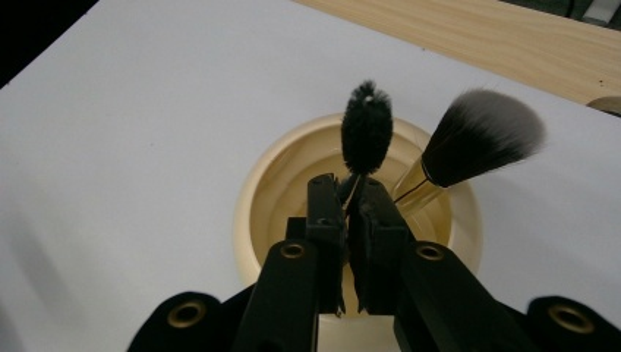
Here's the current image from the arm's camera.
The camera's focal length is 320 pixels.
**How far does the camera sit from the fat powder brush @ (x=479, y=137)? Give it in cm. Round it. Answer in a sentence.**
Relative to the camera, the fat powder brush @ (x=479, y=137) sits at a depth of 9 cm.

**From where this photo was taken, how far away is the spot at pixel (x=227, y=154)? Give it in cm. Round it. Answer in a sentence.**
The picture puts the spot at pixel (x=227, y=154) at a depth of 26 cm.

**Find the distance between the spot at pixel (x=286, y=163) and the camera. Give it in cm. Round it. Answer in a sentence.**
The spot at pixel (x=286, y=163) appears at a camera distance of 15 cm.

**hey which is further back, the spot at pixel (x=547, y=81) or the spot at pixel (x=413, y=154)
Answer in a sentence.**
Seen from the camera, of the spot at pixel (x=547, y=81) and the spot at pixel (x=413, y=154) the further one is the spot at pixel (x=547, y=81).

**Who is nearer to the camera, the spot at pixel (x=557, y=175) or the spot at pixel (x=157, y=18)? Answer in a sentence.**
Looking at the spot at pixel (x=557, y=175) and the spot at pixel (x=157, y=18), what sits nearer the lens is the spot at pixel (x=557, y=175).

